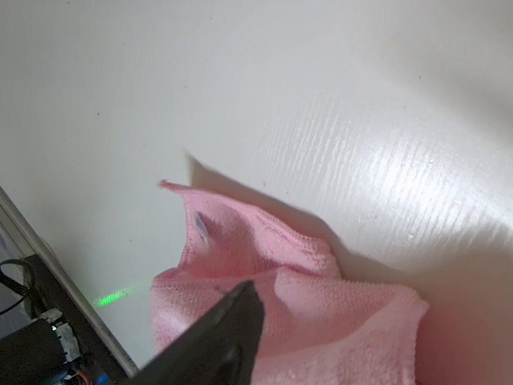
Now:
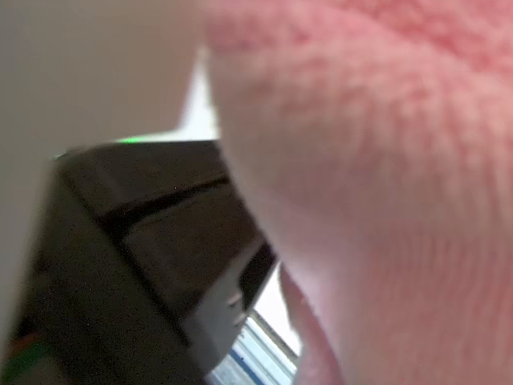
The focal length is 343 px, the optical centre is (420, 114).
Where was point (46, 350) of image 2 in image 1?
moved
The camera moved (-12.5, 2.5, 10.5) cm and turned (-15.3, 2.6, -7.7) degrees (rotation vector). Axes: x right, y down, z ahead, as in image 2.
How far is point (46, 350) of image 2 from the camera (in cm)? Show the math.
Same point in image 1: it moved, so can't triangulate
Estimated depth ≈ 6.3 cm
